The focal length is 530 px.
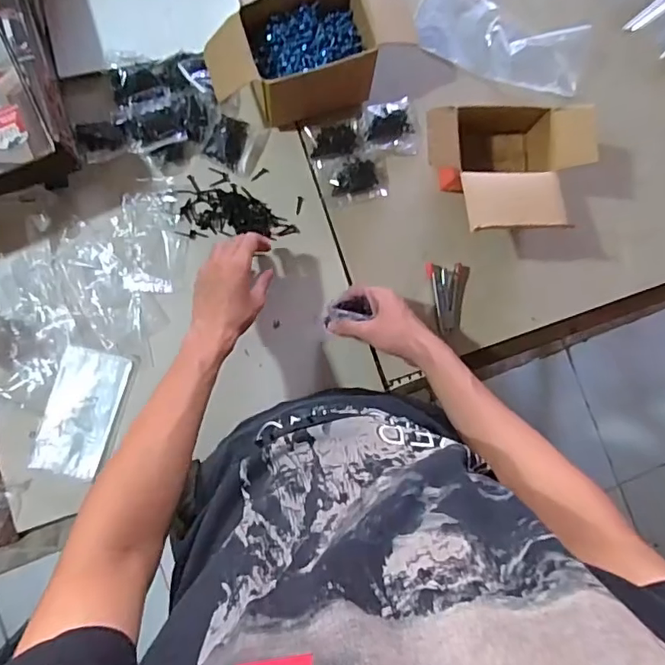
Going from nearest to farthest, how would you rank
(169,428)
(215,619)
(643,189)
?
(215,619)
(169,428)
(643,189)

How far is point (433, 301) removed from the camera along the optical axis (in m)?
0.696

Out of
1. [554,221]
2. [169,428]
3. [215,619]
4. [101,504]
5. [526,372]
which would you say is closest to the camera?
[215,619]

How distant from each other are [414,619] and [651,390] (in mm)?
1479

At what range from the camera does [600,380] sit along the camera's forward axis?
1.500m

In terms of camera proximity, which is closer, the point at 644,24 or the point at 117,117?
the point at 117,117

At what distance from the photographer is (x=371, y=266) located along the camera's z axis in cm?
69.9

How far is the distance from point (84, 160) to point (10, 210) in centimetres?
11.0

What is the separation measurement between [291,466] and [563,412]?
1.333 metres

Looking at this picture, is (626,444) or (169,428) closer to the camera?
(169,428)

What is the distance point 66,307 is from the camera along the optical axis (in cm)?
65.1

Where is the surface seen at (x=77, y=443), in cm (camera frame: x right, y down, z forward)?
(-31.1, 13.4, 65.2)

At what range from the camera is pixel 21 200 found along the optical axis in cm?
64.4

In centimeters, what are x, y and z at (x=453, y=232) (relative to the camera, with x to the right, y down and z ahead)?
(16.1, -13.5, 70.9)

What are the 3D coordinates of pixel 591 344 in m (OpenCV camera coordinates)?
(0.714, 0.030, 1.487)

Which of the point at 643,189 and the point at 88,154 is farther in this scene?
the point at 643,189

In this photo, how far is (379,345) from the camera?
0.600m

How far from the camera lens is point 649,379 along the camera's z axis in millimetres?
1483

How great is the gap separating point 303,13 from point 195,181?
245 mm

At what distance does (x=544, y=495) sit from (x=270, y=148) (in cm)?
51.1

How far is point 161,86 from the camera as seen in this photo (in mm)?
650

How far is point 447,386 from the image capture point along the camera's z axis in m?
0.538

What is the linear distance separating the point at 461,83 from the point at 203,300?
47.0 cm
